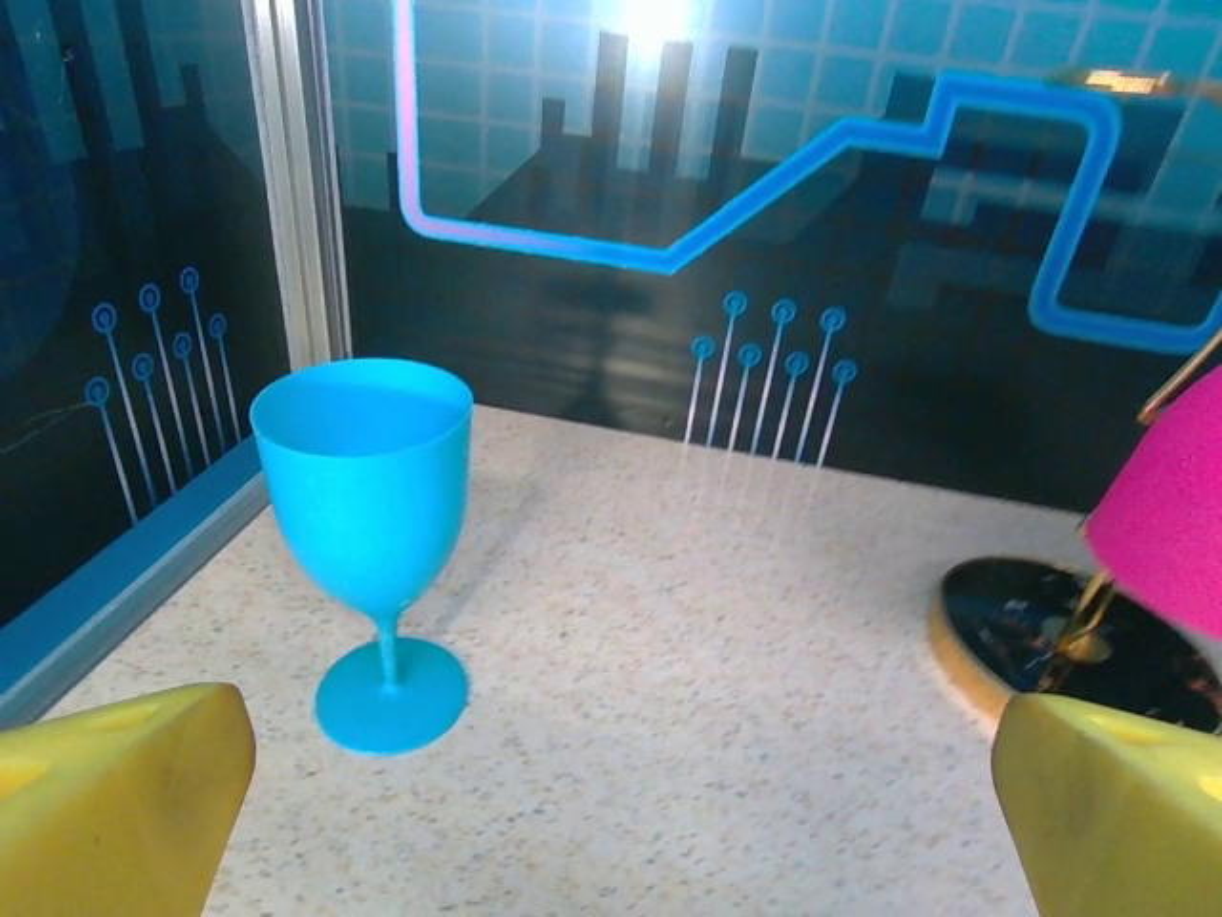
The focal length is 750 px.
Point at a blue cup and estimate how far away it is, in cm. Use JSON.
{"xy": [367, 501], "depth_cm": 26.5}
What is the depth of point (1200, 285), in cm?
49.6
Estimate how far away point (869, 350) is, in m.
0.56
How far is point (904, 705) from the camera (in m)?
0.40
